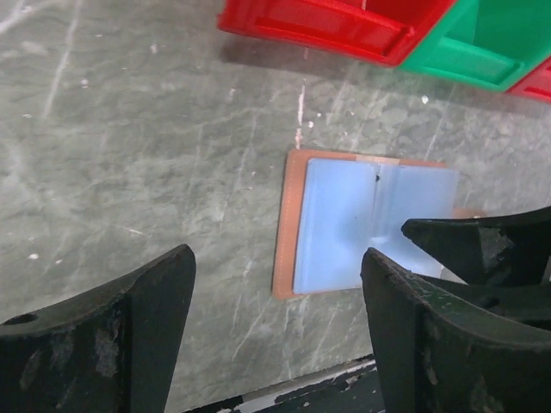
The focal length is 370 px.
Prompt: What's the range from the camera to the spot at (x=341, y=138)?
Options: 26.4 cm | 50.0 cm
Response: 26.4 cm

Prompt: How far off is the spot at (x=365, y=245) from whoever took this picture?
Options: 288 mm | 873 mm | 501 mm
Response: 288 mm

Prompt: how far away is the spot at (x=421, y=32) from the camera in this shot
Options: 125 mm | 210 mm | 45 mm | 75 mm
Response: 210 mm

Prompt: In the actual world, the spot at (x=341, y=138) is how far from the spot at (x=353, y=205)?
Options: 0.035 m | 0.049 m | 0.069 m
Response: 0.049 m

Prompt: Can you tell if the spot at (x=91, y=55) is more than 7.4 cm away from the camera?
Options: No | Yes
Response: Yes

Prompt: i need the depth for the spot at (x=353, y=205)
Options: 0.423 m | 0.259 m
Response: 0.259 m

